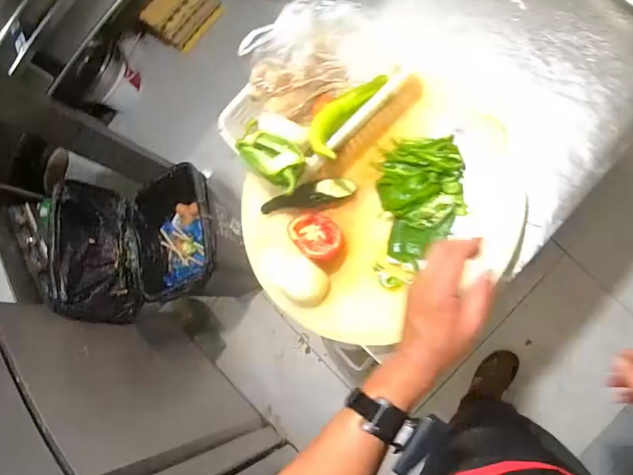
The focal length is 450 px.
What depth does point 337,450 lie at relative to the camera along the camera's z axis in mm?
382

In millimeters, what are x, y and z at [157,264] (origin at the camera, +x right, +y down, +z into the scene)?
(-516, 72, 1370)

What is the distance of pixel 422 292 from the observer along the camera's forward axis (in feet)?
1.377

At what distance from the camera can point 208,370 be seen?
53.68 inches

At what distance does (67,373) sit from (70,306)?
189mm

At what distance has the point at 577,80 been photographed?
1.914 feet

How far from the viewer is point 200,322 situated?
159.2 centimetres

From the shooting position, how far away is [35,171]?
1.869m

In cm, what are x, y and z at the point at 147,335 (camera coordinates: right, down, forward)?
(-52.7, 27.2, 127.0)

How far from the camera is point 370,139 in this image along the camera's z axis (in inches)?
25.54

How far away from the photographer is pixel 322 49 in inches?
22.49

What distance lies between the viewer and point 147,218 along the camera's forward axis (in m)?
1.428

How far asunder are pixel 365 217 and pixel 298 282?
5.17 inches

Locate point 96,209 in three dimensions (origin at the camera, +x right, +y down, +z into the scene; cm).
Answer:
(-68.7, -10.4, 125.1)
